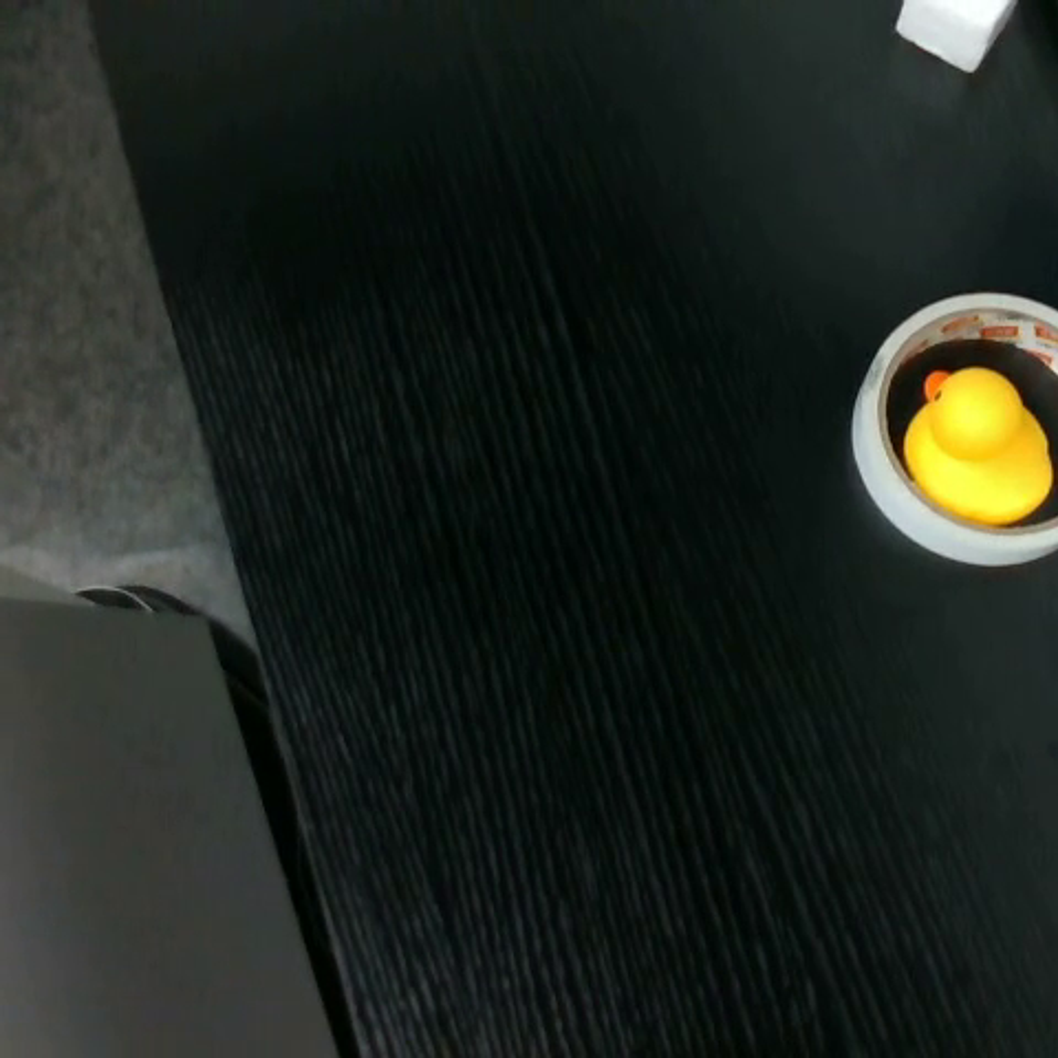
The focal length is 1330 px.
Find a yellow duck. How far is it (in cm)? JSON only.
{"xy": [975, 450], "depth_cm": 43.6}
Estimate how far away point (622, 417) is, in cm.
46.3
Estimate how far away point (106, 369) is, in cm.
120.0
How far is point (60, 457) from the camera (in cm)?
117.6
